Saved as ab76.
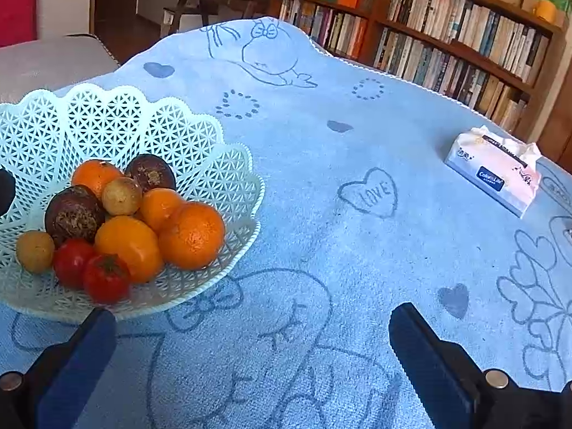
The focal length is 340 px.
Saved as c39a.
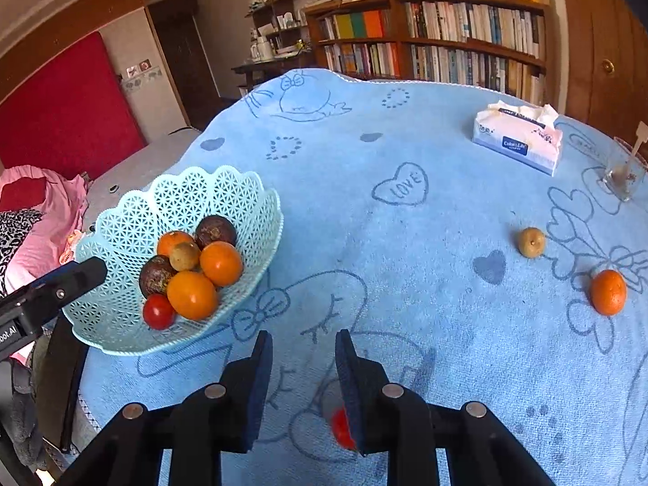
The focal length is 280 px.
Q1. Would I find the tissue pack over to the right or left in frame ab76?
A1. right

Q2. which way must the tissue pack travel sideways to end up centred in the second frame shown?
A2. left

